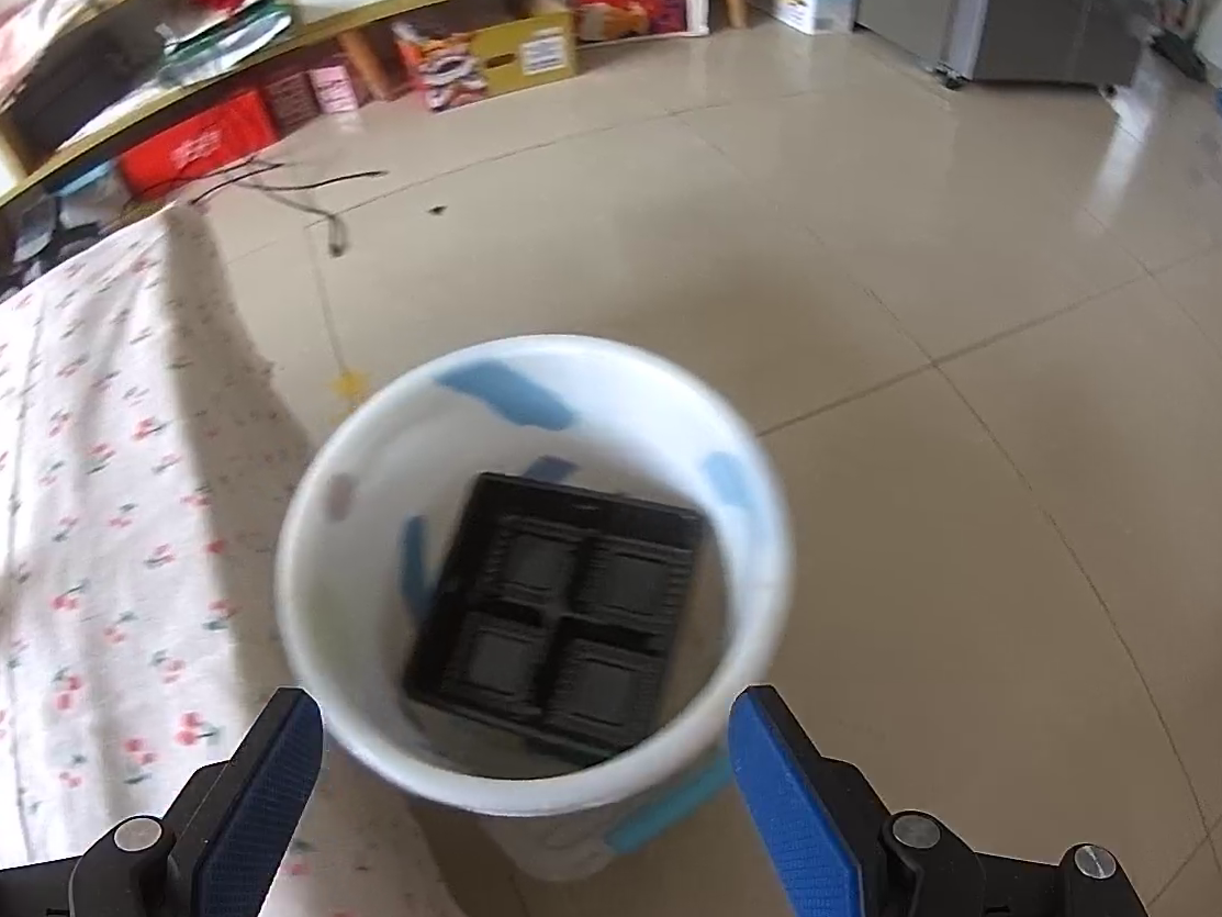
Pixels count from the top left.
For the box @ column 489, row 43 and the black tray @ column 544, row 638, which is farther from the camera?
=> the box
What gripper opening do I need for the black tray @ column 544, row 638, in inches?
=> 4.4 in
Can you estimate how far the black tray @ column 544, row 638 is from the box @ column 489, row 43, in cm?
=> 102.0 cm
